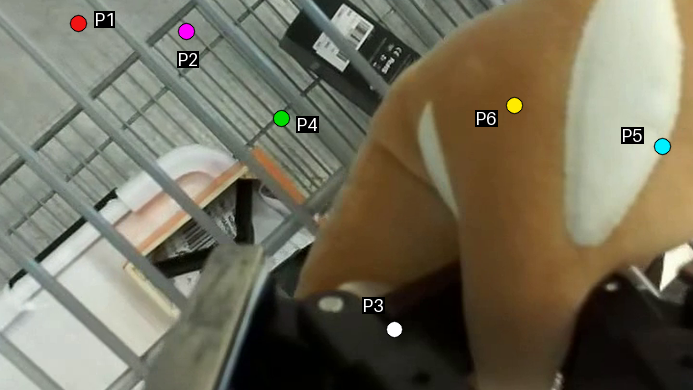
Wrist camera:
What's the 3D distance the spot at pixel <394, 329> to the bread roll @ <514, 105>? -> Roughly 4.4 cm.
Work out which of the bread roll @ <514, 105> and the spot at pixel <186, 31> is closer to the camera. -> The bread roll @ <514, 105>.
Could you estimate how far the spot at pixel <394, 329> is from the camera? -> Roughly 11.8 cm.
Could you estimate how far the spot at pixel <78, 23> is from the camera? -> Roughly 89.4 cm.
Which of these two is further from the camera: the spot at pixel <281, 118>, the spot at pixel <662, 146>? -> The spot at pixel <281, 118>.
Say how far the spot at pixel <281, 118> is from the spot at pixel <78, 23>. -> Roughly 29.0 cm.
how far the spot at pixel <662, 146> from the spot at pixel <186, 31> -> Roughly 76.3 cm.
